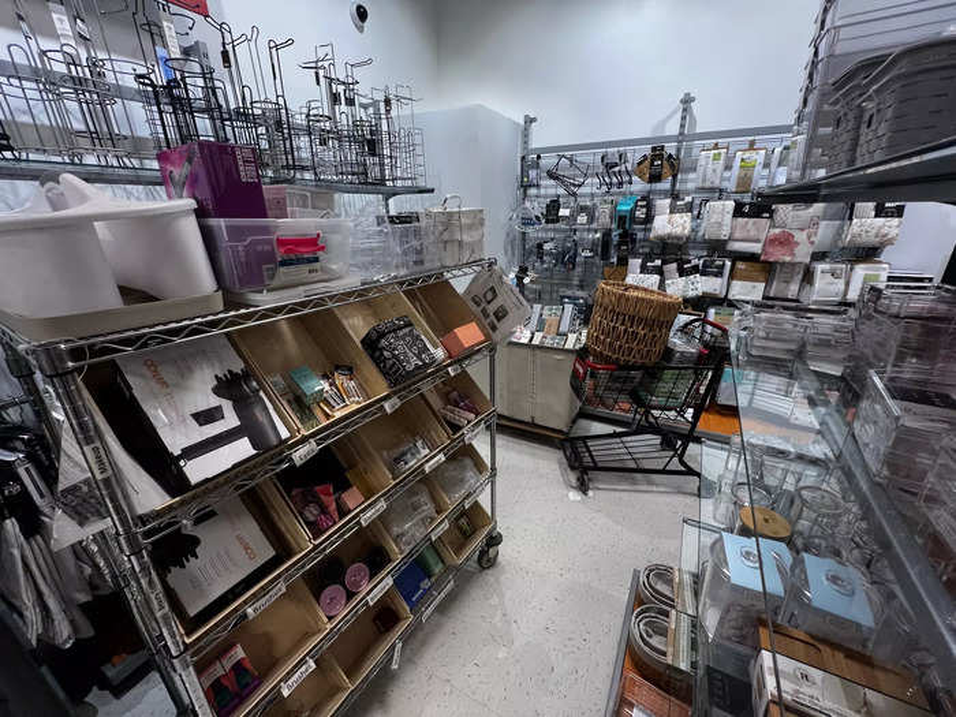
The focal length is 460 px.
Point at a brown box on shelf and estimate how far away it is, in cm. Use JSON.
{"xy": [844, 664], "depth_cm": 65.8}
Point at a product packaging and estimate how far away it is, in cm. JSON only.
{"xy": [189, 411], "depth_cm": 73.5}
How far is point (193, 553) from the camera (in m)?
0.817
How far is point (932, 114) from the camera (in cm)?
58.9
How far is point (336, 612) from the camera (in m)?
1.023
